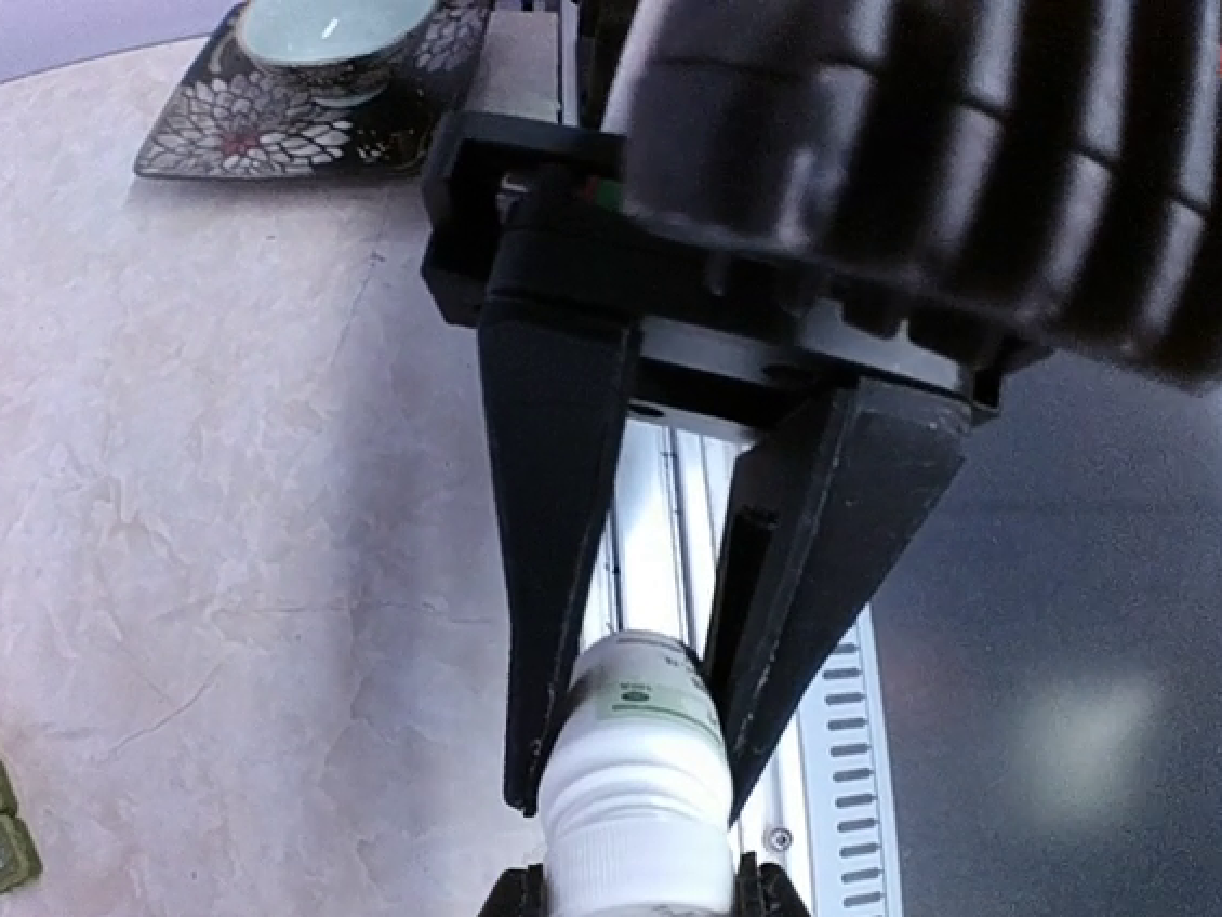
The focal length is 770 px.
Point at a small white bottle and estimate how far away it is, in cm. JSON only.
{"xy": [639, 783], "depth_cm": 9.2}
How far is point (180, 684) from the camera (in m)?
0.28
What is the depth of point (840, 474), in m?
0.10
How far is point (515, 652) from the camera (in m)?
0.11
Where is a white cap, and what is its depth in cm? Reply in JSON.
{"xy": [639, 885], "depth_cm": 8.0}
